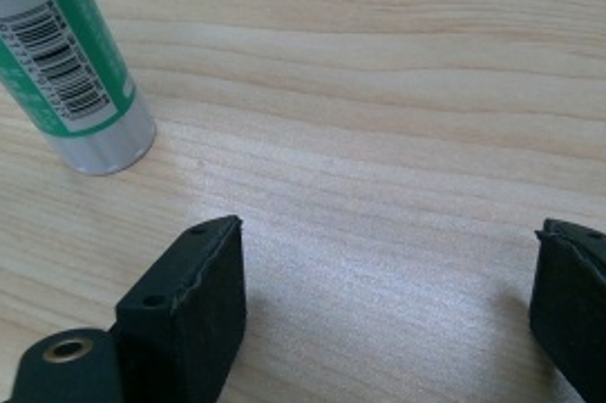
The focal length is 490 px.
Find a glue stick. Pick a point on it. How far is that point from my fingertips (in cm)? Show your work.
Where the fingertips would meet: pixel (388, 265), depth ≈ 11.2 cm
Glue stick: pixel (45, 59), depth ≈ 9.3 cm
Ahead = object depth − fingertip depth = 9.3 − 11.2 = -1.9 cm
Right of the fingertips ≈ -6.8 cm
Down from the fingertips ≈ -4.1 cm
Distance = √(ahead² + right² + down²) = √((-1.9)² + (-6.8)² + (-4.1)²) = 8.2 cm
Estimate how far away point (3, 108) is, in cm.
13.5
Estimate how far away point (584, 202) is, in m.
0.121
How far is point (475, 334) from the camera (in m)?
0.104
